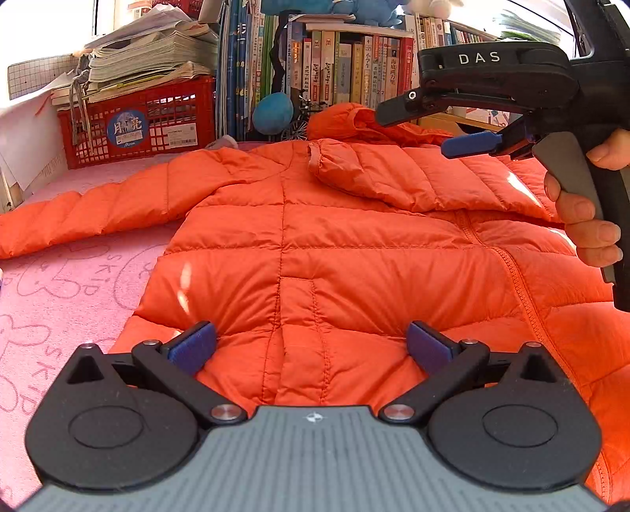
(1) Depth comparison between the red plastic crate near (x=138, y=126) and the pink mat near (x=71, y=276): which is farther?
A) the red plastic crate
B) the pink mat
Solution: A)
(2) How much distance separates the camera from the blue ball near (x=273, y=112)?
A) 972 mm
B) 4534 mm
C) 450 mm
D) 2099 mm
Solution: C)
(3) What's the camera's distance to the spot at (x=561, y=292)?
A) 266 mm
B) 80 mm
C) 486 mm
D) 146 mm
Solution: D)
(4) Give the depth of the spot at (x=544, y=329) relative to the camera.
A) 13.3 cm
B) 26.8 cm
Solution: A)
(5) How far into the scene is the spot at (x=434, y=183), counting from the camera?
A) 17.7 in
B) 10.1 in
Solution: B)
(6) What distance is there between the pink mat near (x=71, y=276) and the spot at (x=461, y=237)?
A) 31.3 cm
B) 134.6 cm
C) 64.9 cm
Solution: A)
